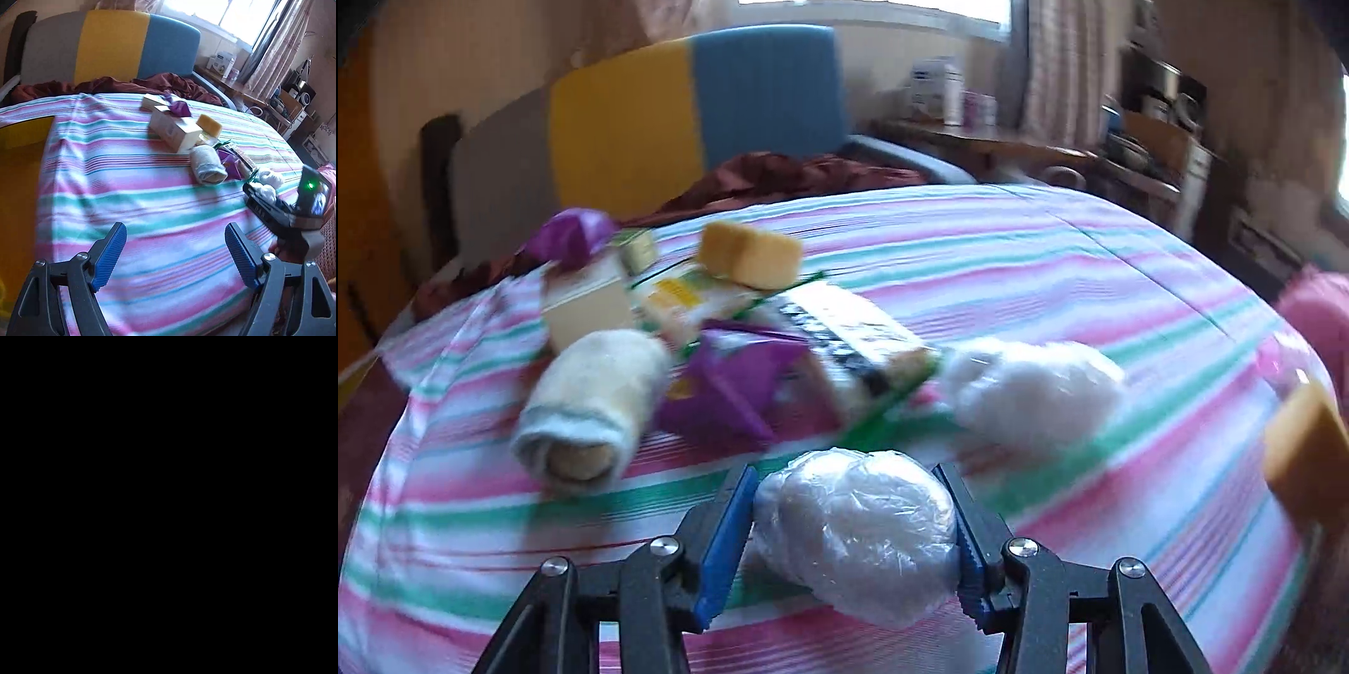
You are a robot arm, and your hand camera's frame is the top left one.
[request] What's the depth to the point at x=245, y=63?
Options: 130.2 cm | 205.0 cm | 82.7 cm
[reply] 130.2 cm
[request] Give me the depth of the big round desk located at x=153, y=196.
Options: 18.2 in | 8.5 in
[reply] 8.5 in
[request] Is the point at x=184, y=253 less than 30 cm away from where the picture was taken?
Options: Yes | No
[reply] Yes
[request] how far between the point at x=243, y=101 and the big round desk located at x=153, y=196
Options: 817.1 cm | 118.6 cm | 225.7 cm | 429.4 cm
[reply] 118.6 cm
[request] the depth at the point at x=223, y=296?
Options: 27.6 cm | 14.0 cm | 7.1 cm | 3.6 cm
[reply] 14.0 cm
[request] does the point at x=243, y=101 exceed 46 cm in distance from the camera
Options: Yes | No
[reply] Yes
